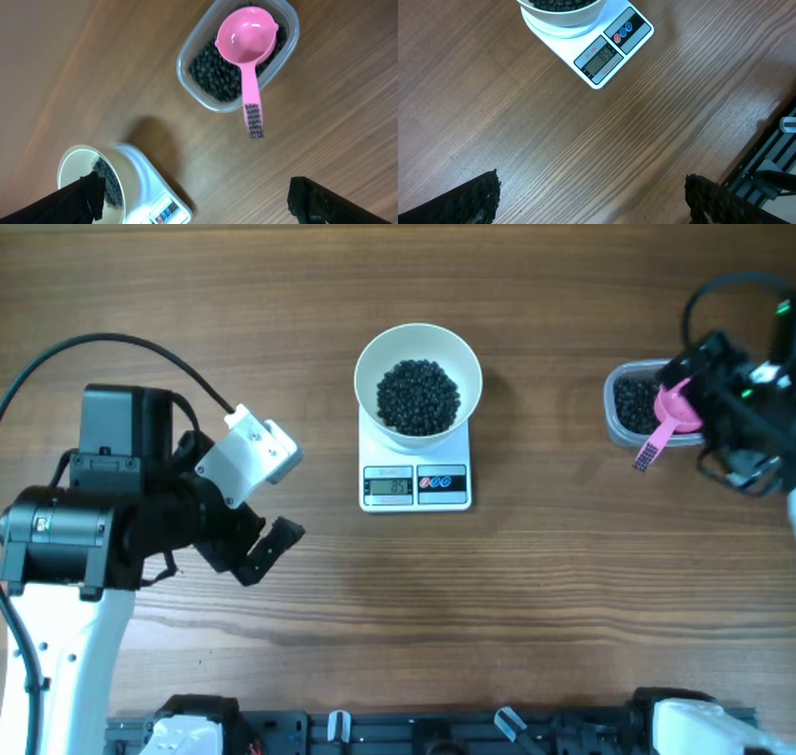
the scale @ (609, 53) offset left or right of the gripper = Right: 0.02 metres.
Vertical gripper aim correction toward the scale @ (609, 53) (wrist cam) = Up.
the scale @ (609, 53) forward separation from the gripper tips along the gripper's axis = 0.27 metres.
